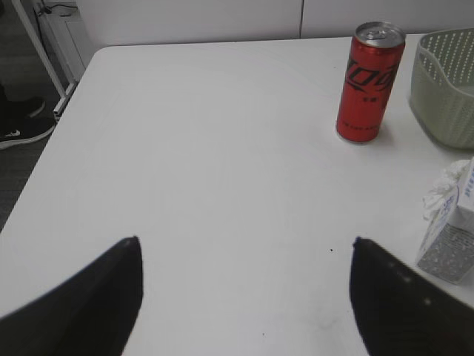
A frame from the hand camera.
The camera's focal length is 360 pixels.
Tell me whether the can near [378, 44] is above or below the gripper axis in the wrist view, and how far. Round it.
up: 5 cm
Report the distance the can near [378, 44] lies ahead of the fingertips along the gripper's heading. Round it.
about 33 cm
Which way, and how far, should the hand shift sideways to be centered on the can near [378, 44]? Round it.
right: 15 cm
